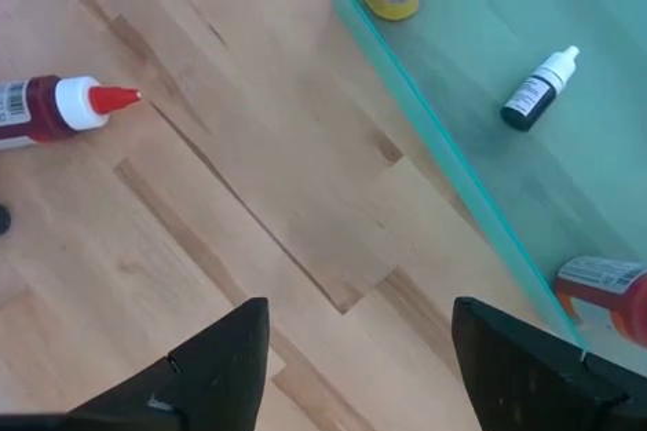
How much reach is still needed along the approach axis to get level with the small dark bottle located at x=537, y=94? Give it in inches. 6 inches
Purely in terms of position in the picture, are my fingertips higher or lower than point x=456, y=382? Higher
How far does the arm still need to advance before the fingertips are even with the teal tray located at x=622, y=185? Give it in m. 0.15 metres
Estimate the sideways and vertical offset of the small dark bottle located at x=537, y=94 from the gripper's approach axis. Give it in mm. Right 96 millimetres; up 49 millimetres
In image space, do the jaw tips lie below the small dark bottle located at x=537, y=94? Yes
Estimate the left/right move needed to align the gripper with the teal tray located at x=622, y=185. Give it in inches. Right 6 inches
